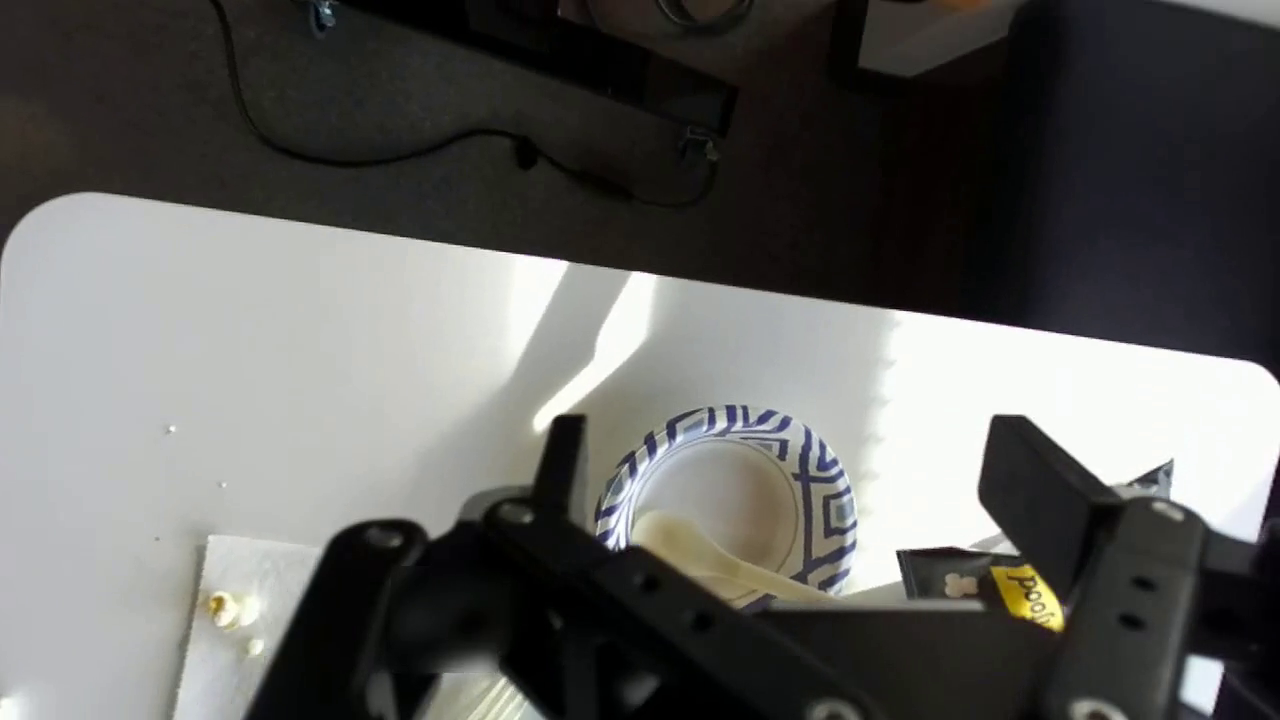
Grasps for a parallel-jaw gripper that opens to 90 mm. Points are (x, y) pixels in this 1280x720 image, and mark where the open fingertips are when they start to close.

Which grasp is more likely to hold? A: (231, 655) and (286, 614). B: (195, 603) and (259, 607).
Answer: B

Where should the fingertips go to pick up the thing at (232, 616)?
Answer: [[202, 626], [257, 584]]

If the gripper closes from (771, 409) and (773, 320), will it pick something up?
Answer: No

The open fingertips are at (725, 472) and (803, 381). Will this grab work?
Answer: Yes

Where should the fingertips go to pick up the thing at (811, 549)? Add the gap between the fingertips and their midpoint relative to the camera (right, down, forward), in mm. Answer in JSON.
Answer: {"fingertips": [[733, 458], [751, 381]], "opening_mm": 45, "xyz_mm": [55, 33, 416]}

